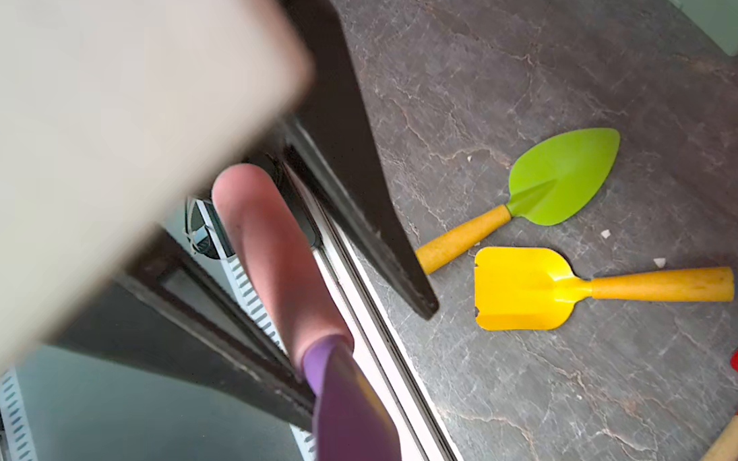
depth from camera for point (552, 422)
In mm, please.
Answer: Looks like 378 mm.
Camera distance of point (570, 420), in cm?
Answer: Roughly 37.3 cm.
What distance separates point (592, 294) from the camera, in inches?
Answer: Maybe 14.9 in.
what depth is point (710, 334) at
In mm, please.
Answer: Approximately 350 mm.
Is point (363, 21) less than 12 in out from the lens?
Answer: nope
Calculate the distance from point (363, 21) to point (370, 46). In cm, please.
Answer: I'd say 3.2 cm.
